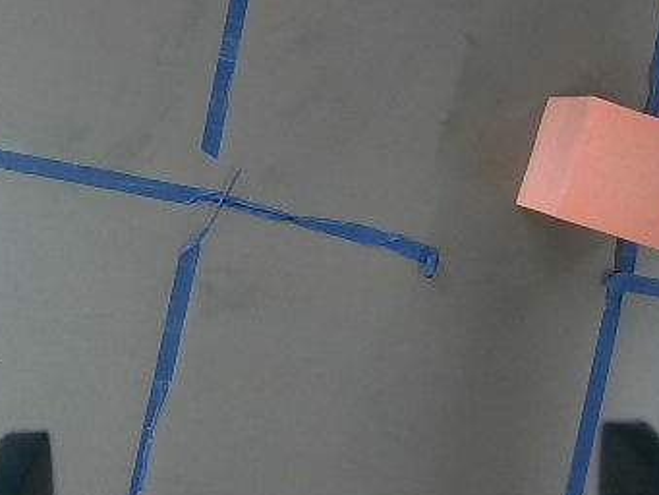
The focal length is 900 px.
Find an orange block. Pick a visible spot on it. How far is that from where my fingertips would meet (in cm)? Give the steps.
Where the fingertips would meet: pixel (319, 447), depth ≈ 16.0 cm
Orange block: pixel (607, 165), depth ≈ 43.6 cm
Ahead = object depth - fingertip depth = 43.6 - 16.0 = 27.6 cm
Right of the fingertips ≈ 16.1 cm
Down from the fingertips ≈ -3.8 cm
Distance = √(ahead² + right² + down²) = √(27.6² + 16.1² + (-3.8)²) = 32.2 cm
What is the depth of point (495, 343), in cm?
49.5
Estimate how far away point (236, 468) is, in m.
0.49
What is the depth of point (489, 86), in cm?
49.3
